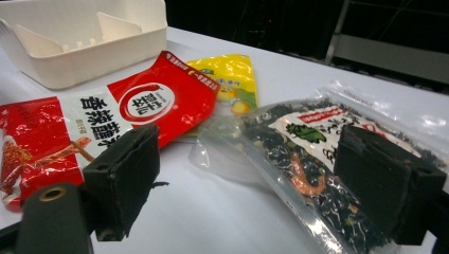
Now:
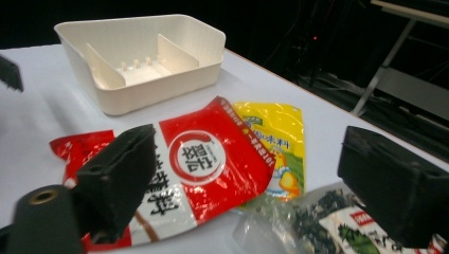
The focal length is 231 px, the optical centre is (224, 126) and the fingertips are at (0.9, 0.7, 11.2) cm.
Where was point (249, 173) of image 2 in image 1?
[197, 103]
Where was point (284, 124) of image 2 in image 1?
[233, 69]
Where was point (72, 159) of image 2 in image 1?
[9, 121]
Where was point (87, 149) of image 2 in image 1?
[25, 111]
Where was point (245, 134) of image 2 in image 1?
[191, 74]
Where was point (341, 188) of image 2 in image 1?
[290, 104]
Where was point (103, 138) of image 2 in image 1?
[44, 102]
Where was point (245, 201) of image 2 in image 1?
[195, 125]
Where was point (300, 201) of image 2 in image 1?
[248, 114]
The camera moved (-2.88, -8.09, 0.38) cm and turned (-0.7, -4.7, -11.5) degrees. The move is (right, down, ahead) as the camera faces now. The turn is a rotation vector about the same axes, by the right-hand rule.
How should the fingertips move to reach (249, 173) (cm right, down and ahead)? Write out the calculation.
In image 1: (197, 103)
Lens distortion: small
Without the rotation = (197, 103) rotated by (0.7, 4.7, 11.5) degrees = (221, 97)
Shift in y = 97 − 173 = -76 px
Pixels from centre = 97 − 126 = -29 px
Depth = (focal length × move down − pixels from centre × move ahead) / shift = (231 × (-8.09) − (-29) × 0.38) / (-76) = (-1868.79 − (-11.02)) / (-76) = -1857.77 / (-76) = 24.4 cm
Right of the camera = (x − centre x) × depth / focal length = (249 − 224) × 24.4 / 231 = 2.6 cm
Down from the camera = (y − centre y) × depth / focal length = (173 − 126) × 24.4 / 231 = 5.0 cm
Offset = (right, down, depth) − fingertips = (2.6, 5.0, 24.4) − (0.9, 0.7, 11.2) = (1.7, 4.3, 13.2) cm
Between the fingers? no
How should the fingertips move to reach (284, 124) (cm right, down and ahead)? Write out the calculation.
In image 1: (233, 69)
Lens distortion: small
Without the rotation = (233, 69) rotated by (0.7, 4.7, 11.5) degrees = (264, 70)
Shift in y = 70 − 124 = -54 px
Pixels from centre = 70 − 126 = -56 px
Depth = (focal length × move down − pixels from centre × move ahead) / shift = (231 × (-8.09) − (-56) × 0.38) / (-54) = (-1868.79 − (-21.28)) / (-54) = -1847.51 / (-54) = 34.2 cm
Right of the camera = (x − centre x) × depth / focal length = (284 − 224) × 34.2 / 231 = 8.9 cm
Down from the camera = (y − centre y) × depth / focal length = (124 − 126) × 34.2 / 231 = -0.3 cm
Offset = (right, down, depth) − fingertips = (8.9, -0.3, 34.2) − (0.9, 0.7, 11.2) = (8.0, -1.0, 23.0) cm
Between the fingers? no
